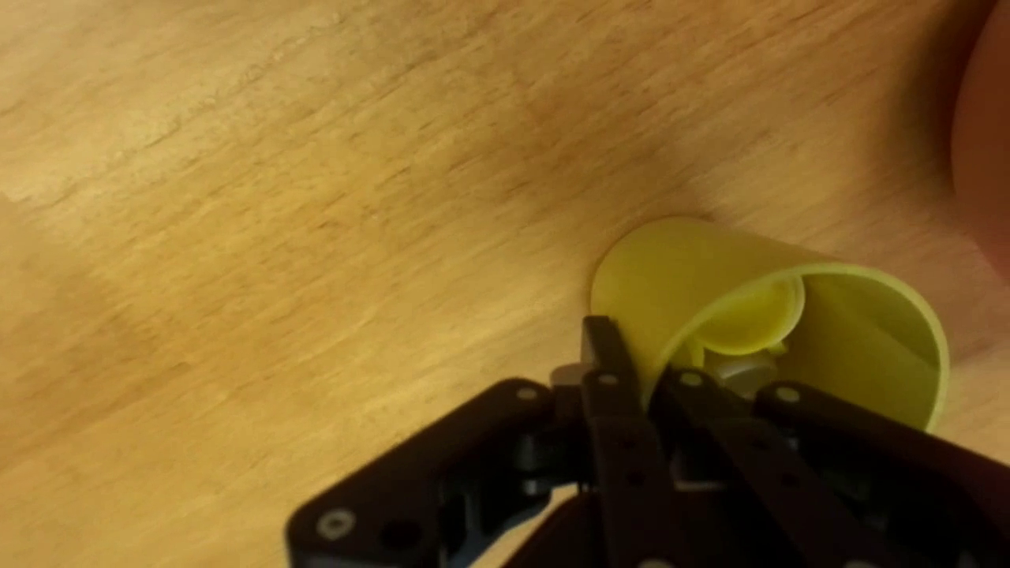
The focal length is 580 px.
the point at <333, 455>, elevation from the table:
0.000 m
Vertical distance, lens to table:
0.188 m
